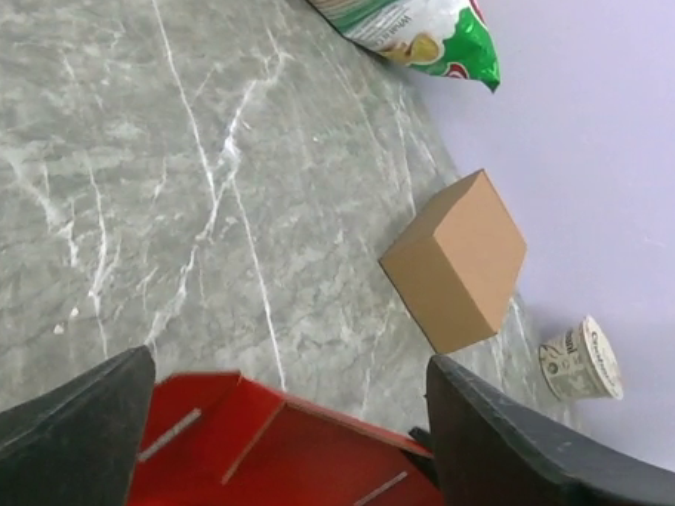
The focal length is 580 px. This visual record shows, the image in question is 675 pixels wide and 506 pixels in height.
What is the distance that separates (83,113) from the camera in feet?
0.949

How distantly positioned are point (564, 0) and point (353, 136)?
0.301 metres

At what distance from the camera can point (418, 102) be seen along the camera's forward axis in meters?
0.668

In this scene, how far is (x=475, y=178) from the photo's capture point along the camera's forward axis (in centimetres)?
55.1

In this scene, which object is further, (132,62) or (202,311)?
(132,62)

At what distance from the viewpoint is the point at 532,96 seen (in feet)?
2.176

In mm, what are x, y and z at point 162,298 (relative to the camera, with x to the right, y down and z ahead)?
(-86, 22, 278)

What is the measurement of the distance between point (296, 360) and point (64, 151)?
16.5 cm

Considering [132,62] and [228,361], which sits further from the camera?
[132,62]

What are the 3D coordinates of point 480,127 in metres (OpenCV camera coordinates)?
(0.166, -0.145, 0.697)

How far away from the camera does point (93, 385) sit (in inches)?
4.37

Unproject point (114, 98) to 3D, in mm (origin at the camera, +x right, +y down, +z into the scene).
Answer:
(-119, -83, 310)

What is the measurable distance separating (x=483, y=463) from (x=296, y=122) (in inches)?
14.79

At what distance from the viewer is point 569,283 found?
68.5 centimetres

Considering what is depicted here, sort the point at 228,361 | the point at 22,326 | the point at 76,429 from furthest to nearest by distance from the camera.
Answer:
the point at 228,361 > the point at 22,326 > the point at 76,429

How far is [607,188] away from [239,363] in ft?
1.654

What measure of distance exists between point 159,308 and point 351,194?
225 millimetres

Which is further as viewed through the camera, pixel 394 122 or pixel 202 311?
pixel 394 122

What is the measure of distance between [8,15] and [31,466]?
0.269m

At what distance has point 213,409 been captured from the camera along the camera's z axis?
0.181 m

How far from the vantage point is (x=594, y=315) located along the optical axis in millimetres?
680

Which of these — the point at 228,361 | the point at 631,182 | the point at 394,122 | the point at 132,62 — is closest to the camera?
the point at 228,361

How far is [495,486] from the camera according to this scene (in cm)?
9.1
